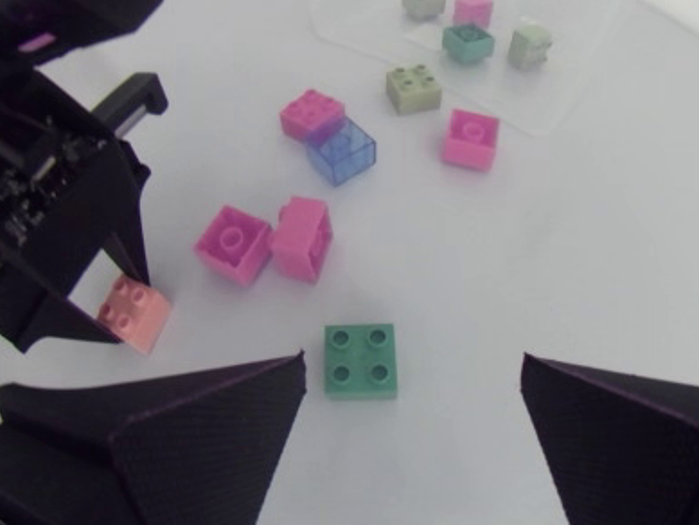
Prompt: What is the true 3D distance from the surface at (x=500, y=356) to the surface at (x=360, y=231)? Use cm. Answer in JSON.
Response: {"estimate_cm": 10.2}

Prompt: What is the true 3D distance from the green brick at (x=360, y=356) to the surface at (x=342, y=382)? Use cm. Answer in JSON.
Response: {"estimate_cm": 1.5}

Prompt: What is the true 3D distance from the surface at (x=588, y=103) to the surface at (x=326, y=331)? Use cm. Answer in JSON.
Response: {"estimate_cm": 27.6}

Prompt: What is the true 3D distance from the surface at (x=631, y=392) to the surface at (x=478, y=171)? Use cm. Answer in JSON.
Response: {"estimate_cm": 21.0}

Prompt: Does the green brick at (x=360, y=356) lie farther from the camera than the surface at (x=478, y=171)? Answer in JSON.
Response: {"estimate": false}

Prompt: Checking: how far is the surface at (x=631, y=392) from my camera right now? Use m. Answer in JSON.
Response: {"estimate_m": 0.054}

